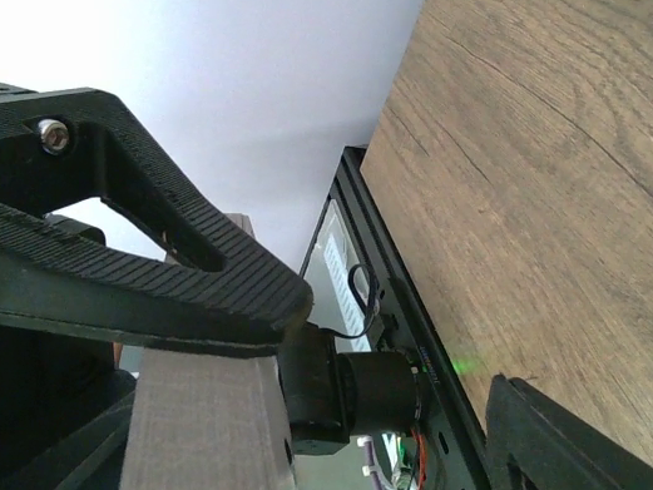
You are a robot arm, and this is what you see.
Operator: Which object lies further away from the lens, the spot at (x=628, y=272) or the spot at (x=511, y=72)?
Robot: The spot at (x=511, y=72) is the more distant one.
Operator: Which object lies further away from the lens, the spot at (x=293, y=88) or the spot at (x=54, y=65)?
Robot: The spot at (x=293, y=88) is the more distant one.
Operator: Which object lies further away from the lens, the spot at (x=173, y=287) or the spot at (x=583, y=402)?
Robot: The spot at (x=583, y=402) is the more distant one.
Operator: How far does the spot at (x=41, y=281) lie from the point of view of this shot?
Robot: Somewhere near 0.069 m.
Operator: Q: distance between the spot at (x=511, y=72) and the spot at (x=54, y=65)?
Robot: 0.414 m
Operator: What is the Euclidean distance between the spot at (x=293, y=88) and the spot at (x=628, y=272)?
Robot: roughly 0.395 m
